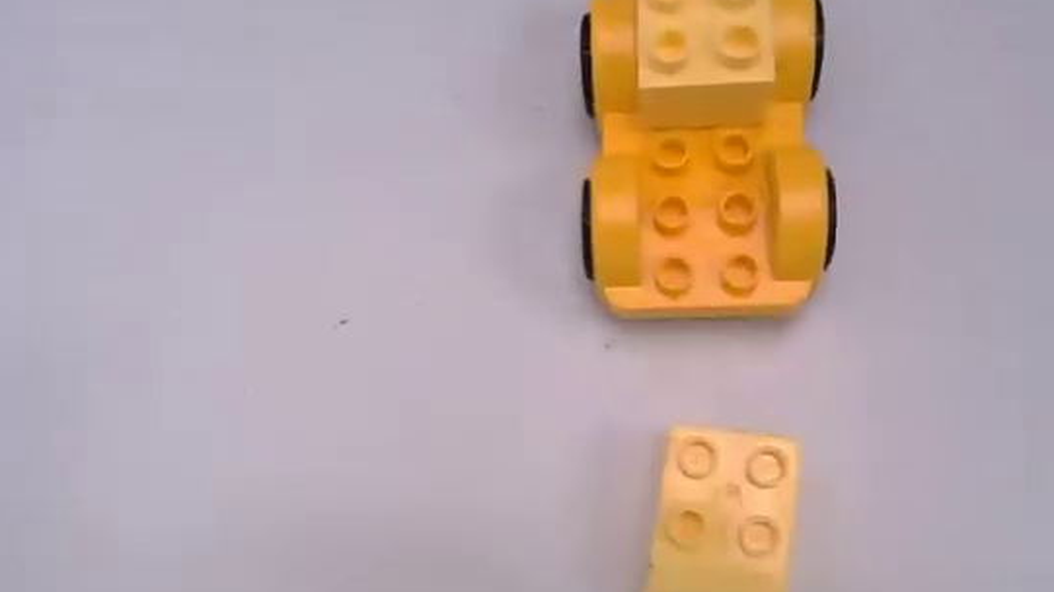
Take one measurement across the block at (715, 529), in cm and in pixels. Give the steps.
Real size ≈ 3.0 cm
Edge pixels: (657, 521), (789, 541)
Size in the image = √((789 - 657)² + (541 - 521)²) = 134 px
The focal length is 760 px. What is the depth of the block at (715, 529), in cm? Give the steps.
Depth = focal length · real size / size in the image = 760 · 3.0 / 134 = 17.0 cm
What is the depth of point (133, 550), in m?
0.211
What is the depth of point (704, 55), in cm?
17.6
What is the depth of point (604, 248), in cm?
18.2
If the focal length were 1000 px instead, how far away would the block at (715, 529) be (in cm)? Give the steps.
Depth = focal length · real size / size in the image = 1000 · 3.0 / 134 = 22.4 cm
